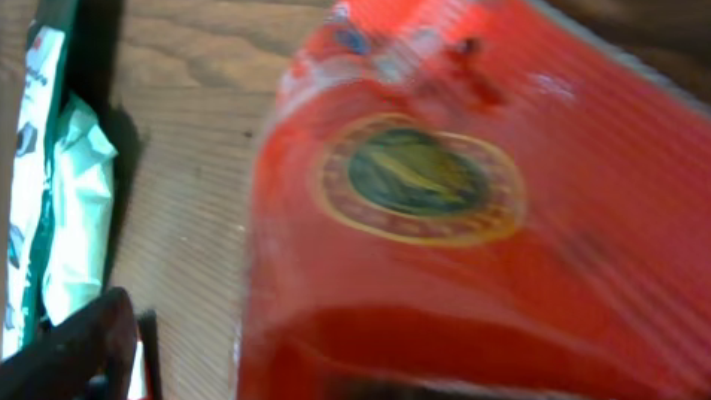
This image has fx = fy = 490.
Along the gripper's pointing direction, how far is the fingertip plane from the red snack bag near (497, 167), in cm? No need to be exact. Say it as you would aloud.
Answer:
two centimetres
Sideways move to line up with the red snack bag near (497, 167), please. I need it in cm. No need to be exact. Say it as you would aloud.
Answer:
right four centimetres
